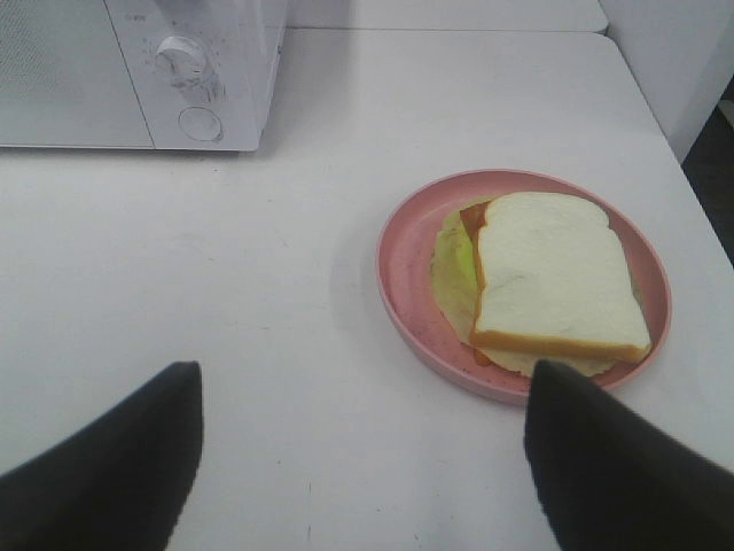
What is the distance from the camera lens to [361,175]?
0.529 meters

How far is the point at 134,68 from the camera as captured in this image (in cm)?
45.6

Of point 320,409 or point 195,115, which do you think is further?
point 195,115

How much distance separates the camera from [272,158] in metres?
0.541

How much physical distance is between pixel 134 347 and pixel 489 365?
0.249 meters

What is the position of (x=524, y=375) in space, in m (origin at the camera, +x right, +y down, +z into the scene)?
(0.105, 0.082, 0.382)

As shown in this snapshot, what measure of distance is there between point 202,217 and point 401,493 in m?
0.279

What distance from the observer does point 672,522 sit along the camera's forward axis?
7.1 cm

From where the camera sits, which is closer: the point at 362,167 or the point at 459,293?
the point at 459,293

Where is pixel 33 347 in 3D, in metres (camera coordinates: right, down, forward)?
(-0.235, 0.066, 0.408)

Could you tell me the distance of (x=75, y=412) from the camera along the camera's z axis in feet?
1.234

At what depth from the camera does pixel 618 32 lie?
0.691 m

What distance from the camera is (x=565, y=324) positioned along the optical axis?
36.6 cm

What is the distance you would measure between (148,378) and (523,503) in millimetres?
255

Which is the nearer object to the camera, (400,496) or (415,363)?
(400,496)

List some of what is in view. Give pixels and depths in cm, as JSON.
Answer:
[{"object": "round pink plate", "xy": [403, 277], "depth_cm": 44.1}, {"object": "sandwich", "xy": [548, 281], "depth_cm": 38.4}]

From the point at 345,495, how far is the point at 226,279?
7.42 inches

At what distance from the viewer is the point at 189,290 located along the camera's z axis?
1.446ft
